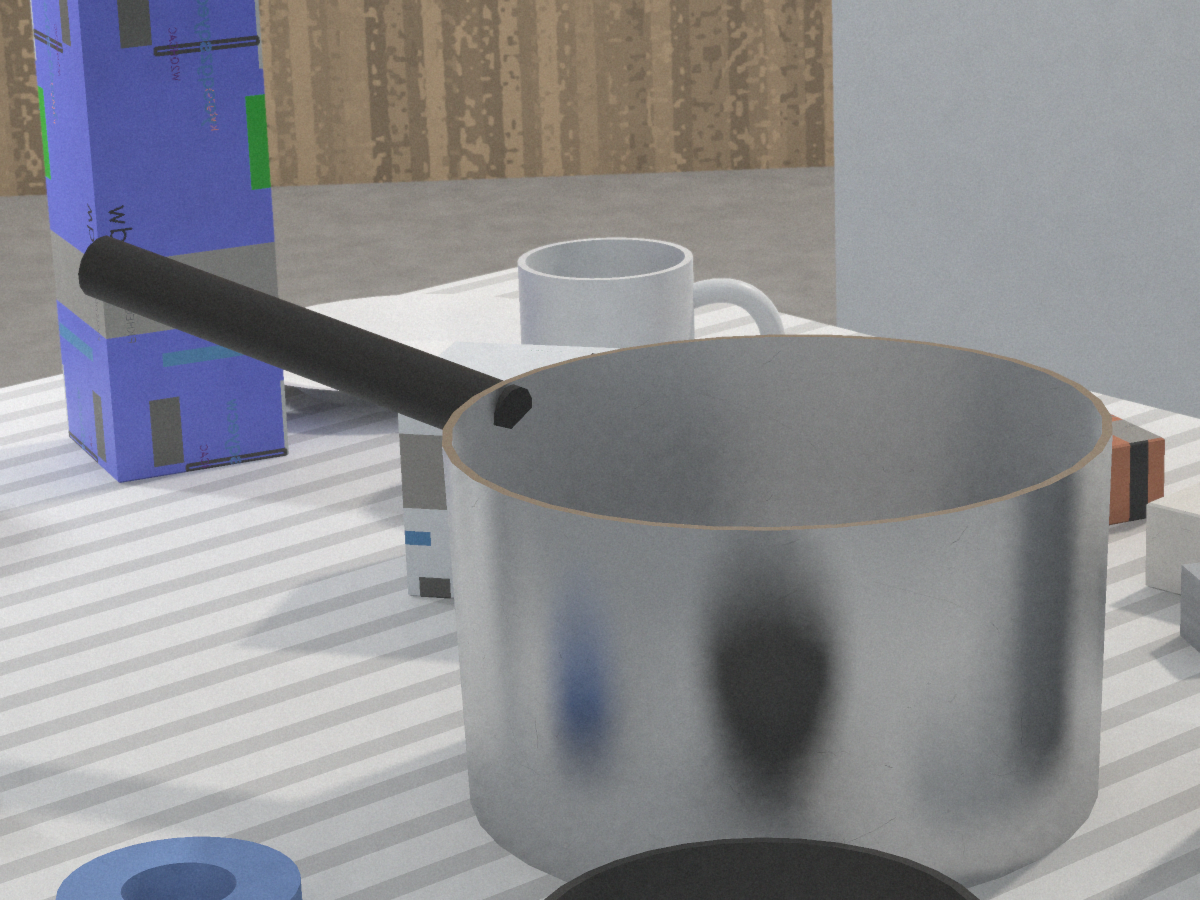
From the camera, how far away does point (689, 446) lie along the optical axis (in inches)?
41.93

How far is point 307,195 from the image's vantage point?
4.616 metres

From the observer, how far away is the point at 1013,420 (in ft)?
3.361

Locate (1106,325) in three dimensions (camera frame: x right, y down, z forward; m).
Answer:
(0.260, -0.064, 1.654)

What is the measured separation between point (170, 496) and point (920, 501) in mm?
364

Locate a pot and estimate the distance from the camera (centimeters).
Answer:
[743, 633], 88.2 centimeters

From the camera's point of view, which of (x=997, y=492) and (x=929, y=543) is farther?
(x=997, y=492)

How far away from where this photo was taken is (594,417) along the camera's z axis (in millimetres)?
1048

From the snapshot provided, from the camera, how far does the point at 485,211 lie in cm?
447.9

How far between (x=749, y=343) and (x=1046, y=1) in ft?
2.083

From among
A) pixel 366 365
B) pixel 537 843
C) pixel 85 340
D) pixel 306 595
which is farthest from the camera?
pixel 85 340

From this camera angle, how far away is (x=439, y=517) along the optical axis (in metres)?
1.157

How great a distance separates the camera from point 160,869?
0.908 m

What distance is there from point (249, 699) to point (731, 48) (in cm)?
361.9

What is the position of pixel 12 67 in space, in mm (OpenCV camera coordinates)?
(-842, -548, 4624)

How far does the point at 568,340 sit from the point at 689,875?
44.1cm

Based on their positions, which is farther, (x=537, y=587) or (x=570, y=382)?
(x=570, y=382)

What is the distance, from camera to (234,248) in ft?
4.287
